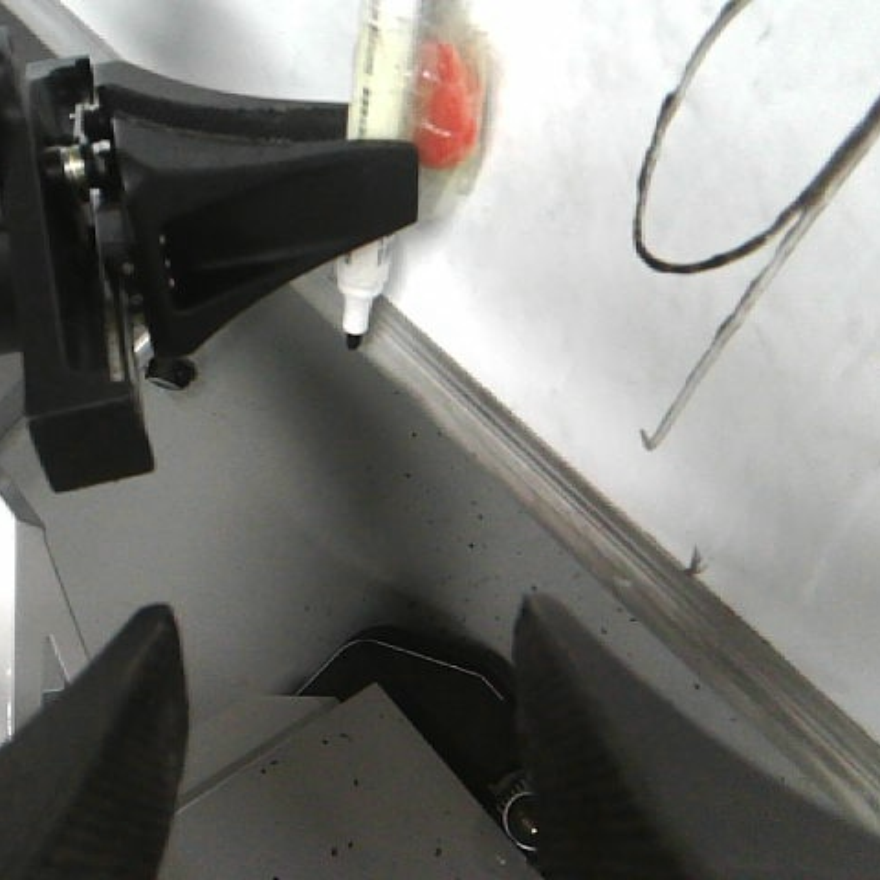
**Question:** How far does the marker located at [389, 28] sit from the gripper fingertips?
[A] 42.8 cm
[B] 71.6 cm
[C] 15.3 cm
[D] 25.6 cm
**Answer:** C

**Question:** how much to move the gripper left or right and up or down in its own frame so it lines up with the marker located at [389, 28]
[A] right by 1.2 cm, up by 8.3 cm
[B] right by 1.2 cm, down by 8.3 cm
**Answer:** A

